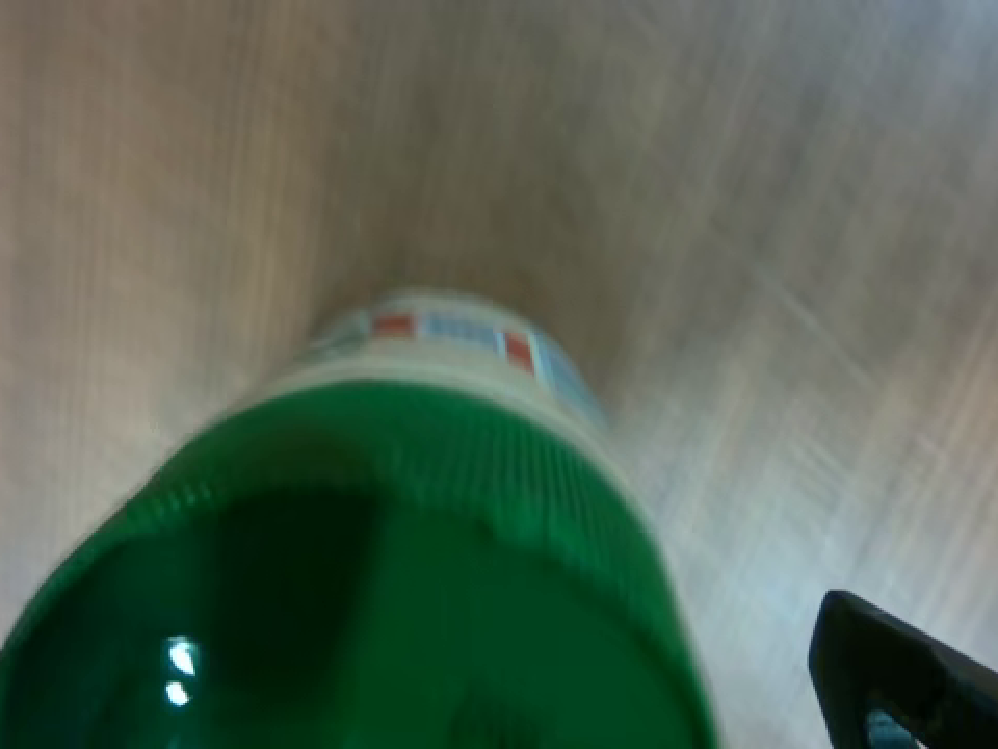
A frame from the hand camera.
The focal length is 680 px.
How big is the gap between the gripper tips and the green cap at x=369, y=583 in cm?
The green cap at x=369, y=583 is 4.5 cm away.

